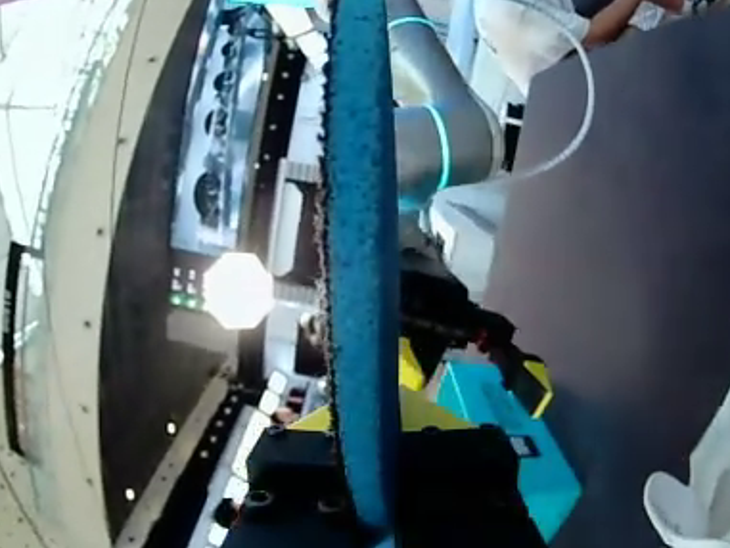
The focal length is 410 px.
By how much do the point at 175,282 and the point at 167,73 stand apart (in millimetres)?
3454

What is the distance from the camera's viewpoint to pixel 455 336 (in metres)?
0.30

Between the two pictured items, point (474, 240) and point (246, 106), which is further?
point (246, 106)

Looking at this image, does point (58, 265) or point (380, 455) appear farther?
point (58, 265)

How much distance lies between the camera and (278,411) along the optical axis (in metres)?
7.36

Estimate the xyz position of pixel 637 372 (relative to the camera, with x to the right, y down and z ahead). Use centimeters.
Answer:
(32.5, 12.9, 40.2)

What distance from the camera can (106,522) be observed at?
467.4 cm

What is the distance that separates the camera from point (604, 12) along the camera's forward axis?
30.67 inches

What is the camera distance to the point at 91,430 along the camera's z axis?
470.4 cm

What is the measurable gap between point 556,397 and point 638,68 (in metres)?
0.53

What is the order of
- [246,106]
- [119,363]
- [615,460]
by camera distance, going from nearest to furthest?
[615,460], [119,363], [246,106]

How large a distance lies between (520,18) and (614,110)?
0.60 metres

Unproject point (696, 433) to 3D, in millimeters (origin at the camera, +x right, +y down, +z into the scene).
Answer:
(321, 172, 279)

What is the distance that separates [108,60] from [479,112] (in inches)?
222.45

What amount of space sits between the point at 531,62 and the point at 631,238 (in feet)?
2.62

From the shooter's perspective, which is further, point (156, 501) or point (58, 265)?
point (156, 501)

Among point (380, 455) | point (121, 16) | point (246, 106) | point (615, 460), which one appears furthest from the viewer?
point (246, 106)

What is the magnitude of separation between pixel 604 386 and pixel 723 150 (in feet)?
1.09

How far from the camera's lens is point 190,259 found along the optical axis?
21.142ft

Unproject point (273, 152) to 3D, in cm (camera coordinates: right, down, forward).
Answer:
(-166.2, -213.7, 687.7)

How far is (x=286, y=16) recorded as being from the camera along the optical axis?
5.45 metres

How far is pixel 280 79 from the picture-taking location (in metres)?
6.50

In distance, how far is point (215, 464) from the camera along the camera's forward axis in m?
6.43
